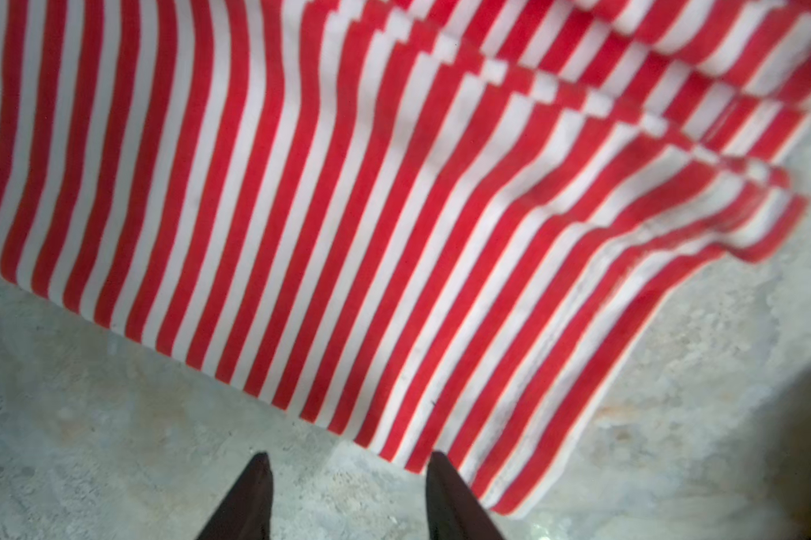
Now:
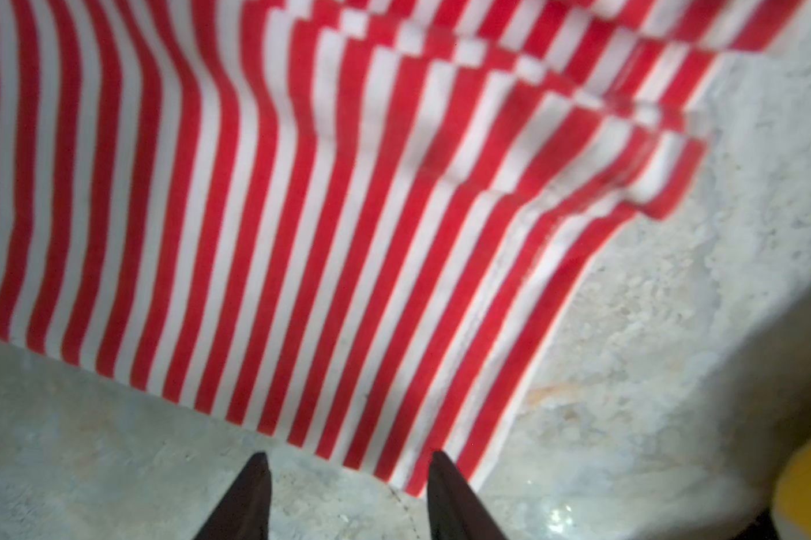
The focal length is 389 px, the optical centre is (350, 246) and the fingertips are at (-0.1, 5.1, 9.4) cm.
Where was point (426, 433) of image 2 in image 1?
[492, 443]
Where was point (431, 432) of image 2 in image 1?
[497, 442]
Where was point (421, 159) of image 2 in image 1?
[525, 190]
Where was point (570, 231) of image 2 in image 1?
[652, 265]
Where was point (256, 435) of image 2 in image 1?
[320, 431]
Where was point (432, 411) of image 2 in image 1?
[499, 422]
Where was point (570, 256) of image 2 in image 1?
[648, 288]
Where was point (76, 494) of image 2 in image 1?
[139, 477]
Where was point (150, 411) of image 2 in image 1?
[222, 401]
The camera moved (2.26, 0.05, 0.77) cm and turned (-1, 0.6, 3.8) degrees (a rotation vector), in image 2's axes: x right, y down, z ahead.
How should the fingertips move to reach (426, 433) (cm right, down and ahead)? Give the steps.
Same point in image 1: (492, 443)
Lens distortion: small
Corrected for the turn = (492, 443) rotated by (1, -0.6, -3.8) degrees = (499, 424)
Shift in x = 499 - 426 = 73 px
Pixels from centre = 499 - 350 = 149 px
Depth = (focal length × move right - pixels from centre × move ahead) / shift = (389 × 2.26 - 149 × 0.77) / 73 = (879.14 - 114.73) / 73 = 764.41 / 73 = 10.5 cm
Right of the camera ≈ 2.1 cm
Down from the camera ≈ 4.7 cm
From the fingertips = (right, down, depth) - fingertips = (2.1, 4.7, 10.5) - (-0.1, 5.1, 9.4) = (2.2, -0.4, 1.1) cm
Between the fingers? maybe
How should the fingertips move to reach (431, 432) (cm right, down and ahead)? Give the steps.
Same point in image 1: (497, 442)
Lens distortion: small
Corrected for the turn = (497, 442) rotated by (1, -0.6, -3.8) degrees = (503, 423)
Shift in x = 503 - 431 = 72 px
Pixels from centre = 503 - 350 = 153 px
Depth = (focal length × move right - pixels from centre × move ahead) / shift = (389 × 2.26 - 153 × 0.77) / 72 = (879.14 - 117.81) / 72 = 761.33 / 72 = 10.6 cm
Right of the camera ≈ 2.2 cm
Down from the camera ≈ 4.7 cm
From the fingertips = (right, down, depth) - fingertips = (2.2, 4.7, 10.6) - (-0.1, 5.1, 9.4) = (2.3, -0.4, 1.2) cm
Between the fingers? maybe
